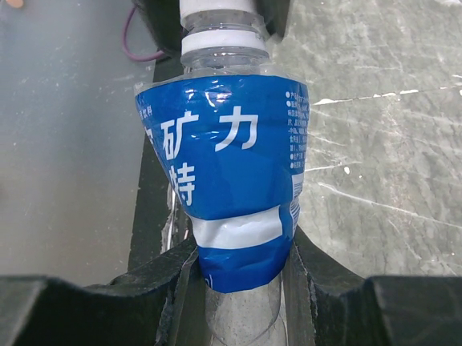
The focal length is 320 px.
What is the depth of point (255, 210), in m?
0.09
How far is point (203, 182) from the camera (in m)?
0.09
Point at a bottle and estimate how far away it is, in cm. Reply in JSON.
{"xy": [225, 123], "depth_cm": 8.8}
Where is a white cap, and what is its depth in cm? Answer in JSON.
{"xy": [212, 38], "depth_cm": 10.1}
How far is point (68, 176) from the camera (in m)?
0.43
